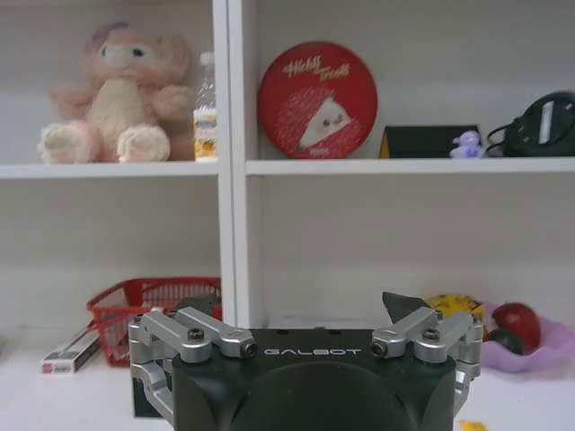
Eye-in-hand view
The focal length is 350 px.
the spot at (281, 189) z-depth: 72.6cm
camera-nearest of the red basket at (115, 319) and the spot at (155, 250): the red basket at (115, 319)
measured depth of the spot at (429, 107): 69.8cm
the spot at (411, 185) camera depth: 71.6cm
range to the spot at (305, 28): 68.5cm
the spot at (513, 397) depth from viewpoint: 50.9cm
